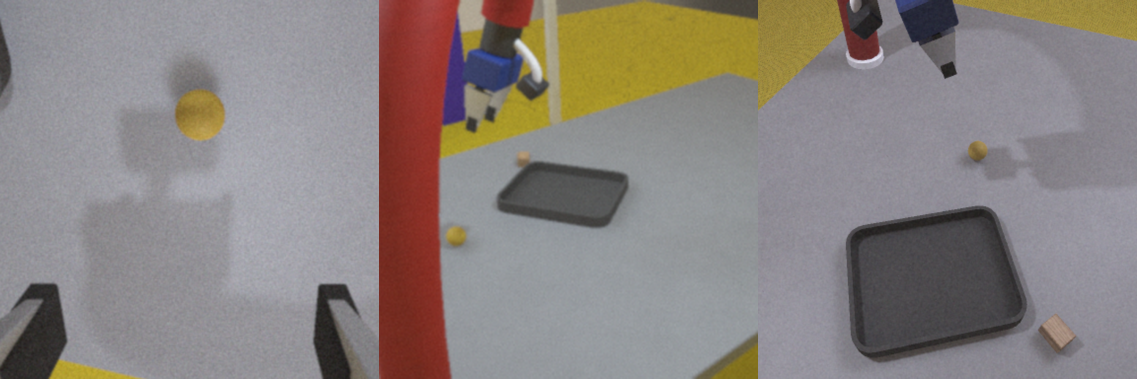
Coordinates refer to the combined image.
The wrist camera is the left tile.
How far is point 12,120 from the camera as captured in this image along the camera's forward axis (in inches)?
13.57

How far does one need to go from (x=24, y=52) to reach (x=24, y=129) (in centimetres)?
6.2

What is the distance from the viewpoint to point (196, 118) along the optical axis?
31.0 cm

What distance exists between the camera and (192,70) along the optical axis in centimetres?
32.6

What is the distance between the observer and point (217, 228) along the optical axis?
42.9 cm

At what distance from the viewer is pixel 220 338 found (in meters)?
0.549

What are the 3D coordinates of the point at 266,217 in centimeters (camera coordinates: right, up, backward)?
(7.5, -2.7, -42.3)

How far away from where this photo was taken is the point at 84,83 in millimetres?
329

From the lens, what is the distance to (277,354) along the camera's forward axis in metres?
0.582

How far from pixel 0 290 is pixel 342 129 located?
37.1 centimetres

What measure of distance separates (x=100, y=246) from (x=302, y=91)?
9.43 inches

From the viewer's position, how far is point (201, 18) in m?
0.303

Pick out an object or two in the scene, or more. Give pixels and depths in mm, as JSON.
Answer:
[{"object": "ball", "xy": [200, 114], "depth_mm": 309}]

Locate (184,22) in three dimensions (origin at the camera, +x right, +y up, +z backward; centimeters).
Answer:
(-0.3, 11.6, -30.4)
